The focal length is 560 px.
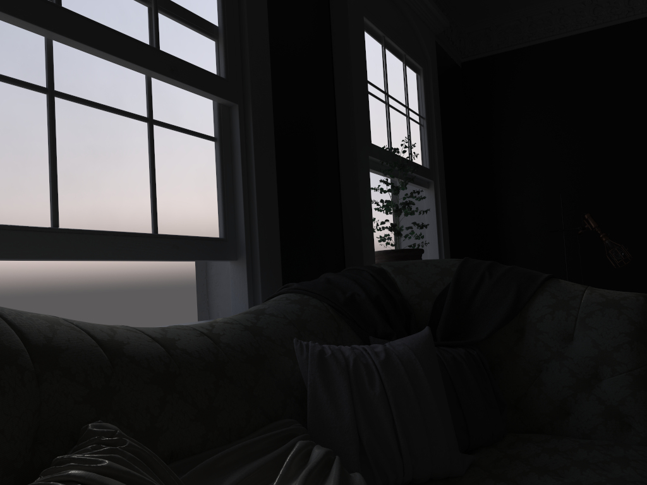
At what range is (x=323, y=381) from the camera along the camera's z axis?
1634 mm

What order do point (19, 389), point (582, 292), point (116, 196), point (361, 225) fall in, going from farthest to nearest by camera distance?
point (361, 225), point (582, 292), point (116, 196), point (19, 389)

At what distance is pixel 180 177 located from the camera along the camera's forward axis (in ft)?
7.65

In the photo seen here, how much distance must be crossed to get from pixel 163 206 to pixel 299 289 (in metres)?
0.64

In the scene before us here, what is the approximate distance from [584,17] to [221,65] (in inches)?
192

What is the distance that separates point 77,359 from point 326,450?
58cm

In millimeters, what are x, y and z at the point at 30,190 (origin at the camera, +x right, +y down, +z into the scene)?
(-916, -198, 1752)

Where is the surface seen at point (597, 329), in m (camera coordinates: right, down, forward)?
(1.03, 0.29, 2.11)

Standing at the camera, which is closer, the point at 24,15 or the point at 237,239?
the point at 24,15

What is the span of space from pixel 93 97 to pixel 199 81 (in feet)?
1.67

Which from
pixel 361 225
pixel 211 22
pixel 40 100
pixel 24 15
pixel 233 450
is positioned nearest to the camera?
pixel 233 450

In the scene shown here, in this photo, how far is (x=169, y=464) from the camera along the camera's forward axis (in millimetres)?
1199

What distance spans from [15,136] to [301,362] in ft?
3.67

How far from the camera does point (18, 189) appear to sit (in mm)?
1719

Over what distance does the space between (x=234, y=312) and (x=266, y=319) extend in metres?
0.74

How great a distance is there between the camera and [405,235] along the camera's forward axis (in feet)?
13.1

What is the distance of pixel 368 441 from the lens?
1560 millimetres

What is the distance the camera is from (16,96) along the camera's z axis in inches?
68.3

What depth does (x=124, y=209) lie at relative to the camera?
6.78ft

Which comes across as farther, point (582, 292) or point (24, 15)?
point (582, 292)

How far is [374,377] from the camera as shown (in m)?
1.67

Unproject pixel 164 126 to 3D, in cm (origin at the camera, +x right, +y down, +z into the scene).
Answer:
(-64, -51, 227)

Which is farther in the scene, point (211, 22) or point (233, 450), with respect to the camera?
point (211, 22)
